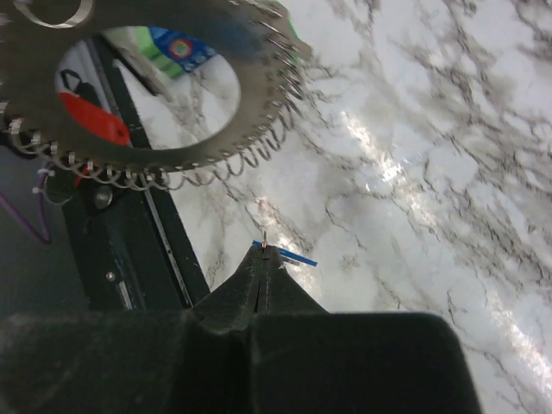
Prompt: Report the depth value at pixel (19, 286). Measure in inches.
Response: 18.4 in

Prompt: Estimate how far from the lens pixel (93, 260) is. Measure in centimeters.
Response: 42.2 cm

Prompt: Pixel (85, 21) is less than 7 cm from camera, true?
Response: no

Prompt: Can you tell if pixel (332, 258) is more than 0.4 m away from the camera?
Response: no

